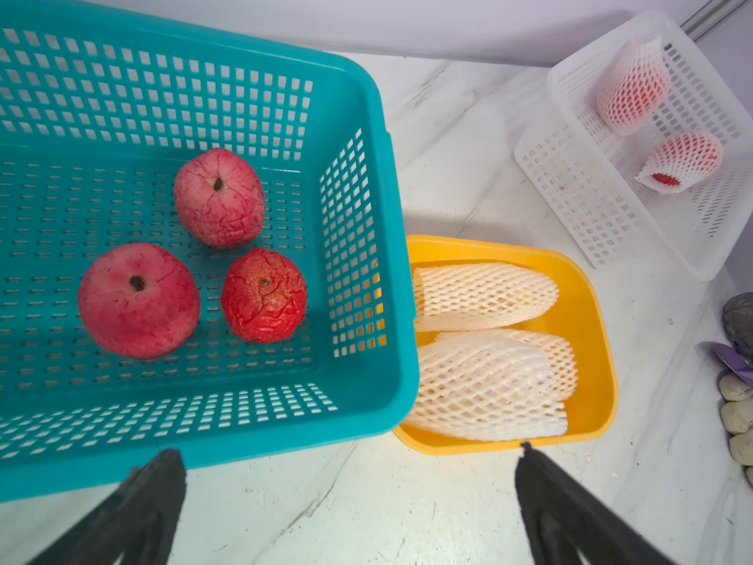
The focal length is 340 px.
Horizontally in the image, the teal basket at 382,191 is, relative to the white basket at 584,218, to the left.
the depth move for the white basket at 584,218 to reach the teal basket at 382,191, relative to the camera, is closer
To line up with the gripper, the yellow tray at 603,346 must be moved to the left in this image.
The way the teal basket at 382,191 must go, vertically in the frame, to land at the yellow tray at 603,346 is down.
